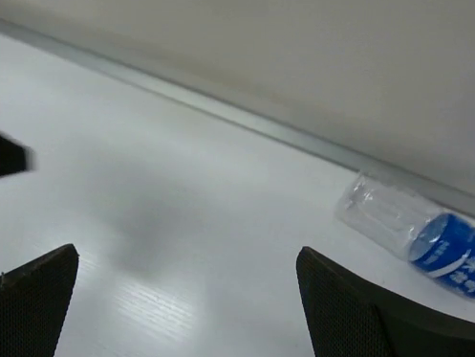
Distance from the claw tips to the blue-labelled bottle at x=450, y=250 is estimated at 333 mm.
